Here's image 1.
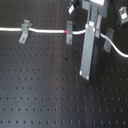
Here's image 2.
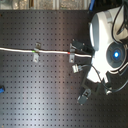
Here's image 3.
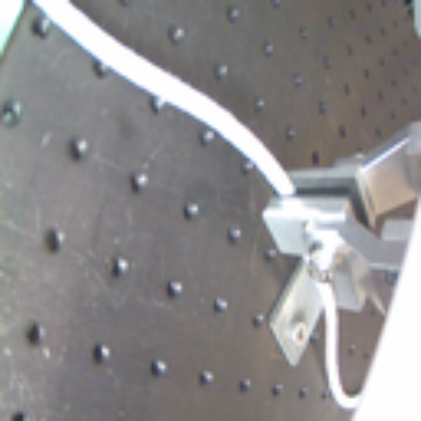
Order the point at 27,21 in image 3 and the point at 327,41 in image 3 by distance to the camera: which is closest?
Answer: The point at 27,21 in image 3 is in front.
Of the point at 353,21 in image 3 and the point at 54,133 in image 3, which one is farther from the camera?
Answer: Looks like the point at 353,21 in image 3.
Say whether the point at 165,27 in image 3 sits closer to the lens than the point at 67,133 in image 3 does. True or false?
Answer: False.
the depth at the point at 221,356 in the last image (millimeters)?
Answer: It's about 158 millimetres away.
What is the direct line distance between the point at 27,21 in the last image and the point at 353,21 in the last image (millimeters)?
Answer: 221 millimetres or so.
